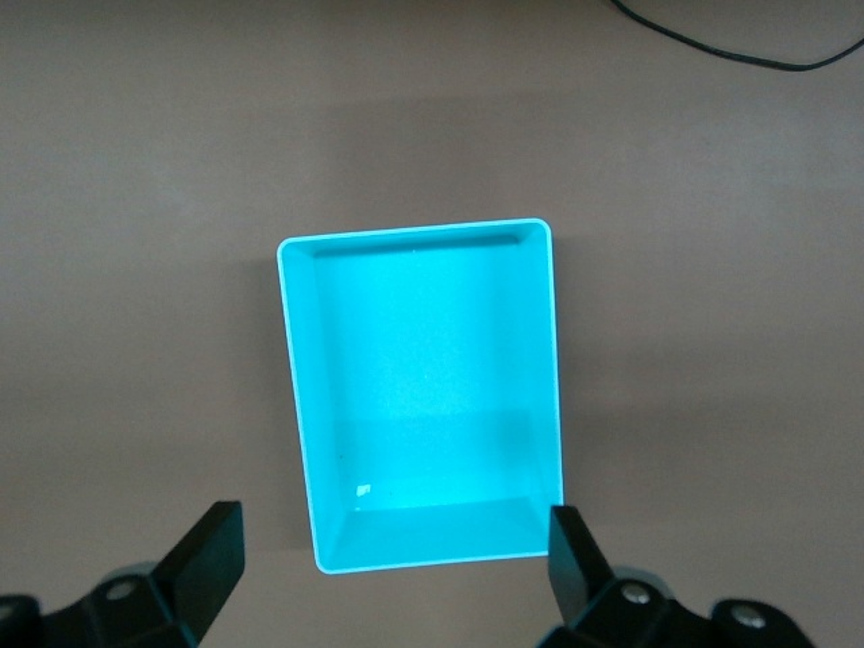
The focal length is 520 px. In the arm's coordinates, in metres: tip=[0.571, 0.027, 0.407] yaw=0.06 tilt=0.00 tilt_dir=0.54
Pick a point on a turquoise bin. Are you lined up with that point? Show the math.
Turquoise bin: at (421, 327)
Going straight down, the gripper lands at: (420, 338)
Error right in the image: about 0.002 m
Error up in the image: about 0.013 m
Image right, in the arm's axes = (cos(yaw), sin(yaw)) = (cos(0.06), sin(0.06)) = (0.998, 0.060)
Image up, in the arm's axes = (-sin(yaw), cos(yaw)) = (-0.060, 0.998)
Move = error right * image right + error up * image up = 0.002 * (0.998, 0.060) + 0.013 * (-0.060, 0.998) = (0.001, 0.013) m
New position = tip + move = (0.571, 0.027) + (0.001, 0.013) = (0.572, 0.040) m
Distance to move = sqrt(0.001^2 + 0.013^2) = 0.013 m
Lined up (within 0.02 m)? 0.013 < 0.02, so yes
